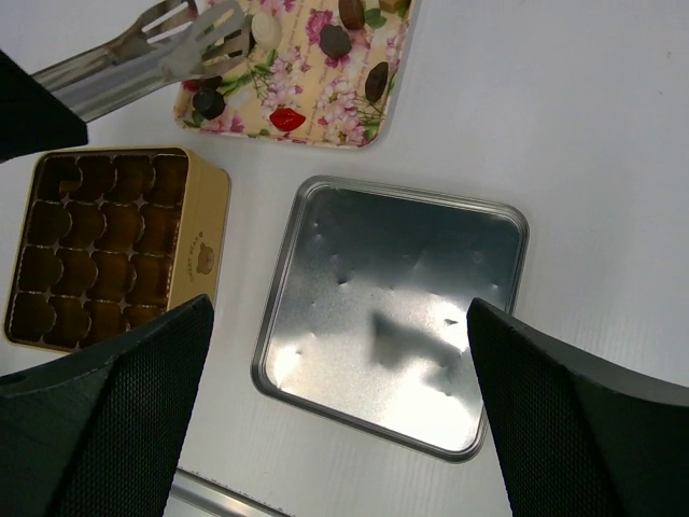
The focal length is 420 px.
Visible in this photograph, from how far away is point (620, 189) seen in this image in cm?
29.0

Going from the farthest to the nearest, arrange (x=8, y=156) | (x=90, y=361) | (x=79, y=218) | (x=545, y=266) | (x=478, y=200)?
1. (x=79, y=218)
2. (x=478, y=200)
3. (x=545, y=266)
4. (x=8, y=156)
5. (x=90, y=361)

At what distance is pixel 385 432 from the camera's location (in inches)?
12.35

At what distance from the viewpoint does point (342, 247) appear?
0.346 m

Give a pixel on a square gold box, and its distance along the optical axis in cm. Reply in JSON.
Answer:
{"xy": [211, 215], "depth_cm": 36.4}

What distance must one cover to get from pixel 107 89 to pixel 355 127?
0.185 meters

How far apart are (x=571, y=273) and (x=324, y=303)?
18.4cm

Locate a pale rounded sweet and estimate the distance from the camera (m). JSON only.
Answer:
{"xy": [264, 24], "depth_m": 0.387}

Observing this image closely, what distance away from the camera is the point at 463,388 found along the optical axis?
302 millimetres

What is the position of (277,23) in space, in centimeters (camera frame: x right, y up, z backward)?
(-6.5, 22.0, -39.2)

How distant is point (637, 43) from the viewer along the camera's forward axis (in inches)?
11.85

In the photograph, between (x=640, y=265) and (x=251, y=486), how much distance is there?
33.4cm

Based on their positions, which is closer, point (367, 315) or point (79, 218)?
point (367, 315)

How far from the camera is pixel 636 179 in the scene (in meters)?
0.288

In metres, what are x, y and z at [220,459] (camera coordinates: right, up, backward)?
(-0.106, -0.169, -0.352)

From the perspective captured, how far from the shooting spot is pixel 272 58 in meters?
0.392

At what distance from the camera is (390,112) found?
351 mm

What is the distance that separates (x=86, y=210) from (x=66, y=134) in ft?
0.567

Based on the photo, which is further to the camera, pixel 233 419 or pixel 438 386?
pixel 233 419
